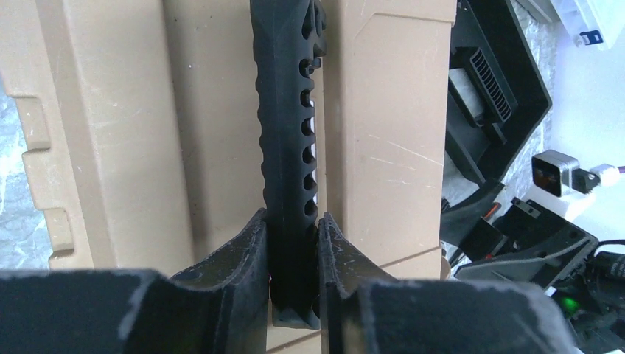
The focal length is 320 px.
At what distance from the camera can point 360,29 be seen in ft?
0.52

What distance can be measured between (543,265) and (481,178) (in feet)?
0.75

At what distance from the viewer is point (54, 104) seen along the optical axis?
121 mm

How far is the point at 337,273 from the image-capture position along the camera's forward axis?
7.9 centimetres

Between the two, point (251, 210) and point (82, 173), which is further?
point (251, 210)

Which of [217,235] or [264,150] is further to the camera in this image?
[217,235]

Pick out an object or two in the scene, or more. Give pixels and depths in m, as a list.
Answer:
- black perforated plastic lid handle (284, 125): 0.112 m

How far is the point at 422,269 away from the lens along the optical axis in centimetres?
21.3

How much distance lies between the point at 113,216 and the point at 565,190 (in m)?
0.41

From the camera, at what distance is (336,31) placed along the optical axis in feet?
0.50

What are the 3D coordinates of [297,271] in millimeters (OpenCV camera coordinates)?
(-6, 36, 125)

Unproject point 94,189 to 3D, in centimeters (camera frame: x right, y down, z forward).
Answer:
(-8.9, 0.4, 12.9)

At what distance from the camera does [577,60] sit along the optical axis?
0.61 meters

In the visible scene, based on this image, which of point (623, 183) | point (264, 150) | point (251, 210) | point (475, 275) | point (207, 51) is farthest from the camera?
point (623, 183)

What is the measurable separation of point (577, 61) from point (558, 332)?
0.80 m

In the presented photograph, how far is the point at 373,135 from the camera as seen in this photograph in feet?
0.57

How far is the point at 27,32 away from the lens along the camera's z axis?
114mm

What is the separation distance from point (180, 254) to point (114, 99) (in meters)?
0.07
